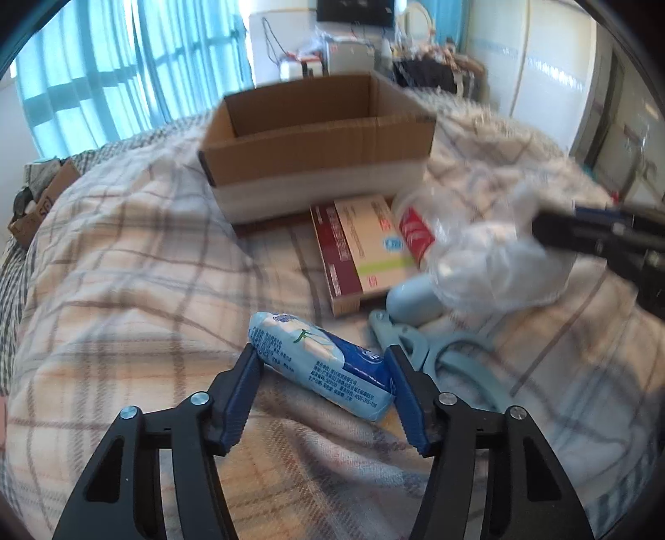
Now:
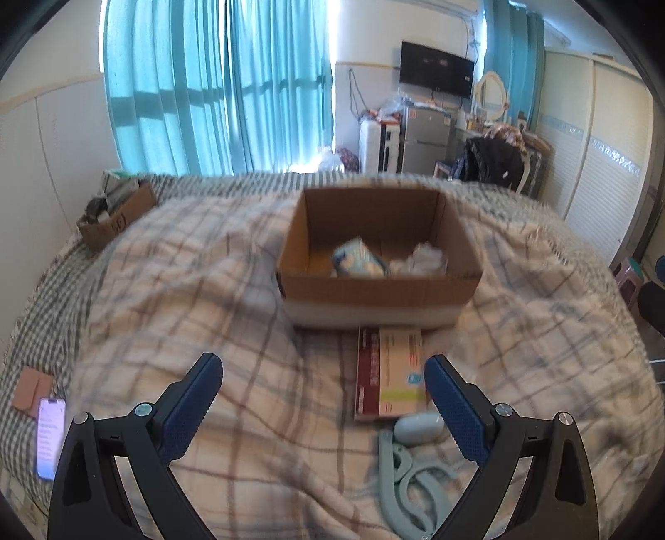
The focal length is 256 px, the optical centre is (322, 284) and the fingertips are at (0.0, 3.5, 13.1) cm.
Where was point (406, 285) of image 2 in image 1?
[353, 132]
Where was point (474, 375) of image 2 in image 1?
[459, 232]
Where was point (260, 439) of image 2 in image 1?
[211, 359]
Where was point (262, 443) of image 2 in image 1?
[214, 364]
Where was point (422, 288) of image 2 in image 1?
[372, 136]
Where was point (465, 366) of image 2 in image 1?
[447, 223]
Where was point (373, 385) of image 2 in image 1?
[344, 259]
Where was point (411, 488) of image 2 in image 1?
[440, 377]
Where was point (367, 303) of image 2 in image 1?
[310, 165]
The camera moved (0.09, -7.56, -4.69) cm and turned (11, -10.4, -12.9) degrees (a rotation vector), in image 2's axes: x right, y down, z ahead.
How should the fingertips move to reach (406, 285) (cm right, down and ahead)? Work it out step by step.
Same point in image 1: (353, 132)
Lens distortion: too large to triangulate
Depth ≈ 23.7 cm
Right of the camera ≈ 8.1 cm
Down from the camera ≈ 0.1 cm
From the fingertips = (right, down, depth) − fingertips = (8.1, 0.1, 23.7) − (0.0, 3.5, 13.1) = (8.1, -3.4, 10.6) cm
Between the fingers? no
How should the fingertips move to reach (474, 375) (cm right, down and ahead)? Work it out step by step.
Same point in image 1: (459, 232)
Lens distortion: too large to triangulate
Depth ≈ 21.8 cm
Right of the camera ≈ 15.7 cm
Down from the camera ≈ 9.4 cm
From the fingertips = (right, down, depth) − fingertips = (15.7, 9.4, 21.8) − (0.0, 3.5, 13.1) = (15.7, 5.9, 8.7) cm
Between the fingers? no
